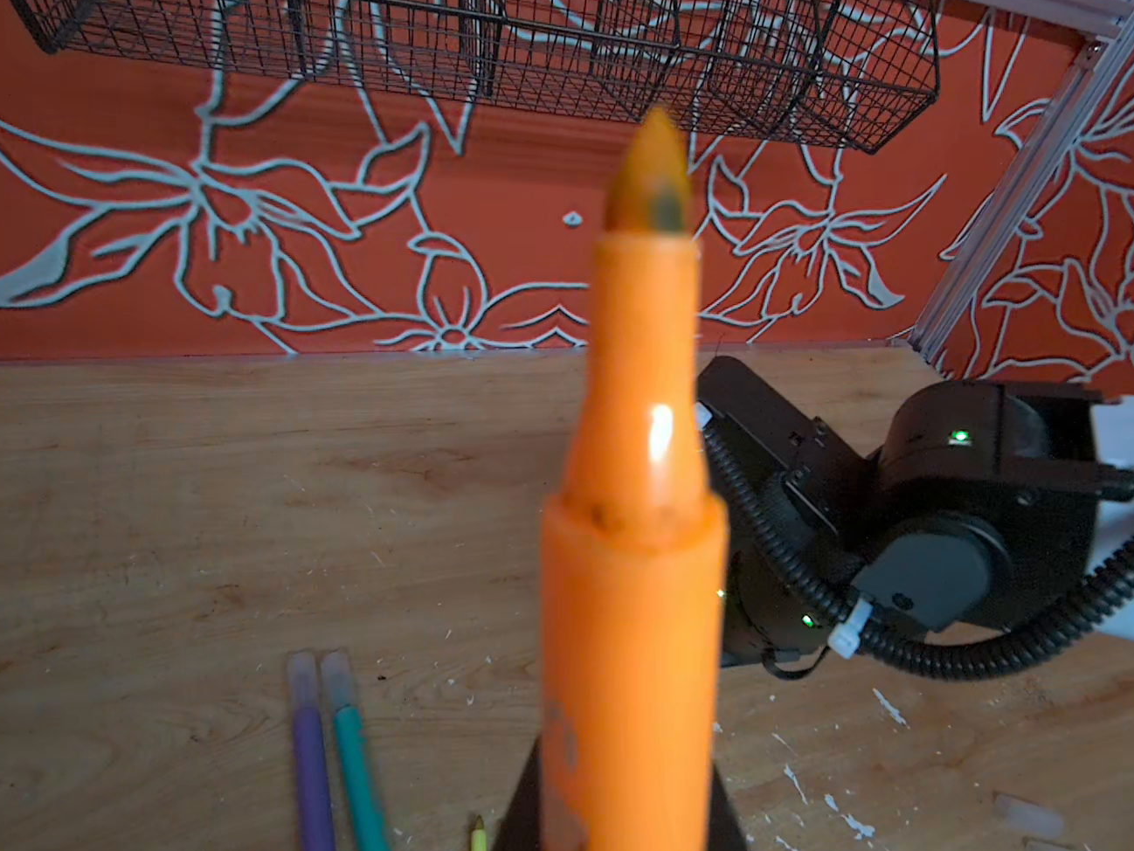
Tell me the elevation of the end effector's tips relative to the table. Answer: 28.5 centimeters
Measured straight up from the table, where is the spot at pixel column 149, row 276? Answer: 6.4 centimeters
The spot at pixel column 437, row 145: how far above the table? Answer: 18.9 centimeters
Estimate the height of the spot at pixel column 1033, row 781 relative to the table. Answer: 0.0 centimeters
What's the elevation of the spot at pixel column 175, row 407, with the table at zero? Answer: 0.0 centimeters
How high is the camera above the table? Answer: 38.4 centimeters
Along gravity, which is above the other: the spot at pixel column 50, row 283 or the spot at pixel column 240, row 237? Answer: the spot at pixel column 240, row 237
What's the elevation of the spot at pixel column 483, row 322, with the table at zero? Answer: 1.6 centimeters
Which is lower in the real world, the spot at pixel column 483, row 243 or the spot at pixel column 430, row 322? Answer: the spot at pixel column 430, row 322
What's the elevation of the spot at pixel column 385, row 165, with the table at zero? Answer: 16.9 centimeters
